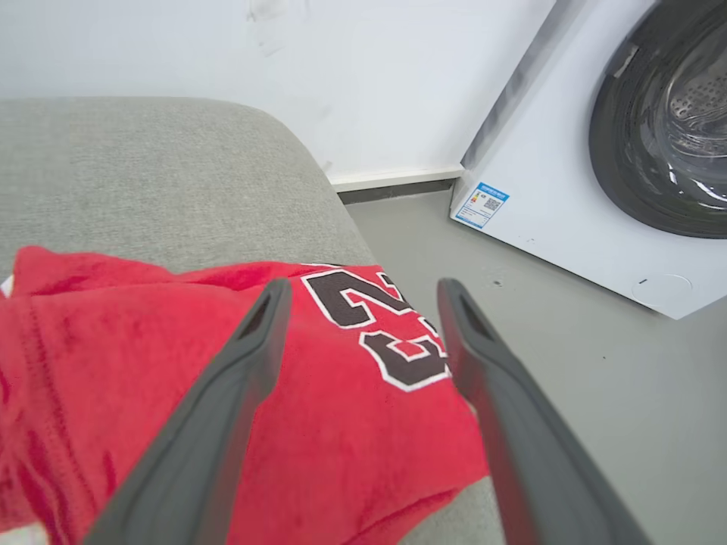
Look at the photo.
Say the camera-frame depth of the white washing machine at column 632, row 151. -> Close to 621 millimeters.
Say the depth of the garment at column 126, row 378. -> Close to 136 millimeters.
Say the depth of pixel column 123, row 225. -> Close to 215 millimeters.
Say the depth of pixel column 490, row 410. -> Close to 71 millimeters.
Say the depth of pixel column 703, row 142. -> Close to 612 millimeters.
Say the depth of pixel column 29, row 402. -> Close to 120 millimeters.
